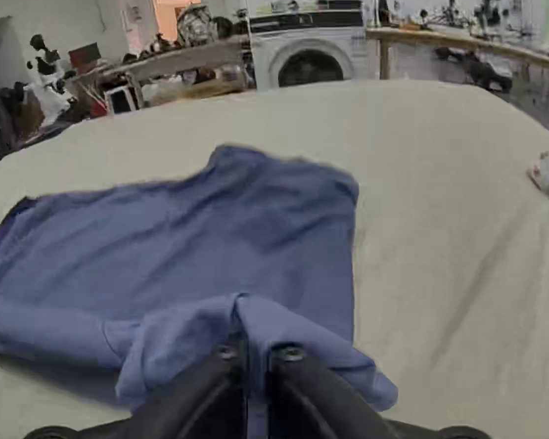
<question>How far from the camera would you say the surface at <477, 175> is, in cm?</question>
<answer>around 38.9 cm</answer>
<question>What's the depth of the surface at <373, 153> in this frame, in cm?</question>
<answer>around 47.3 cm</answer>
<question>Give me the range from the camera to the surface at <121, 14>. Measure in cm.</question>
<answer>around 420.3 cm</answer>
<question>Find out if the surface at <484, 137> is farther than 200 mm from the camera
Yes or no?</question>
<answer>yes</answer>
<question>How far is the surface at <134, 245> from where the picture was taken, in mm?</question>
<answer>around 344 mm</answer>
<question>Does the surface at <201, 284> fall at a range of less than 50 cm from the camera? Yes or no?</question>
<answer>yes</answer>
